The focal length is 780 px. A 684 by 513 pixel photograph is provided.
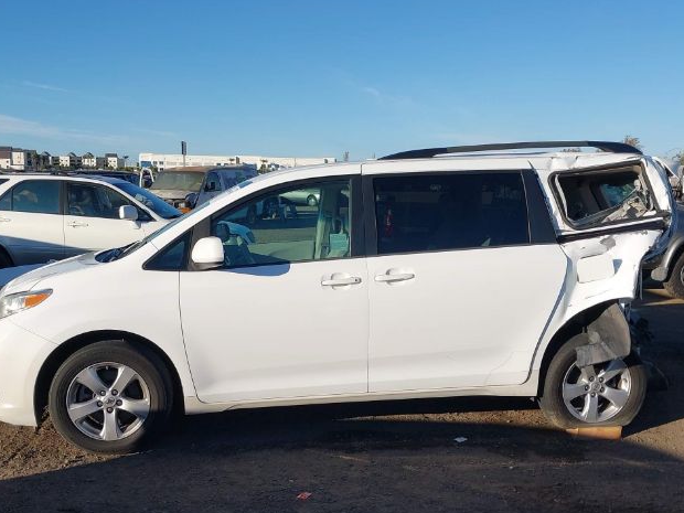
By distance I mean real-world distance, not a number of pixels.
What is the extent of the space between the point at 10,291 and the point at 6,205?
6248 mm

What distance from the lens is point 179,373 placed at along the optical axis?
5.09 meters

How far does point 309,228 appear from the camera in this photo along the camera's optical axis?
540 cm

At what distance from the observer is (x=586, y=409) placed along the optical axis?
5.49 meters

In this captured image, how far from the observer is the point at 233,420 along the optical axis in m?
5.89

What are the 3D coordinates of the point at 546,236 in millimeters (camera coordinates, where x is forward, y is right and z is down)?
(5453, 1415, -136)

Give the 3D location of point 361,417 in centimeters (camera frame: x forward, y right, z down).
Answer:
(593, 15, 123)

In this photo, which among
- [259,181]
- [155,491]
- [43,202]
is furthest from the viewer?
[43,202]

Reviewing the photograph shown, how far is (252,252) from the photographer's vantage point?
5293mm

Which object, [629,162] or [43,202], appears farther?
[43,202]

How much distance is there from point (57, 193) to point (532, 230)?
25.7 feet

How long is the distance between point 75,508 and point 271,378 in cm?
145

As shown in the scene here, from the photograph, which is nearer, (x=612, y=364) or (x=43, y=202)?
(x=612, y=364)

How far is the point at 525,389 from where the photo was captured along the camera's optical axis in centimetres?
546

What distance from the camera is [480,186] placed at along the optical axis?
18.1 ft

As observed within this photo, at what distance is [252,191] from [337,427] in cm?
183

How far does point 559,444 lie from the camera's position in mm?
5388

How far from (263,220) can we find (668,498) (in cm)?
305

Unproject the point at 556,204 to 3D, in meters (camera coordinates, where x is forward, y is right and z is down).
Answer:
(5.55, 1.51, -0.36)

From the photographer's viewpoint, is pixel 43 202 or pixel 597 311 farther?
pixel 43 202

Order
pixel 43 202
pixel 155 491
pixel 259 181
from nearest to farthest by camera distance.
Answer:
pixel 155 491 < pixel 259 181 < pixel 43 202

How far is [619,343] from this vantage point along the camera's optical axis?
533 cm

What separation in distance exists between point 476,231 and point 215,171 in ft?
55.9
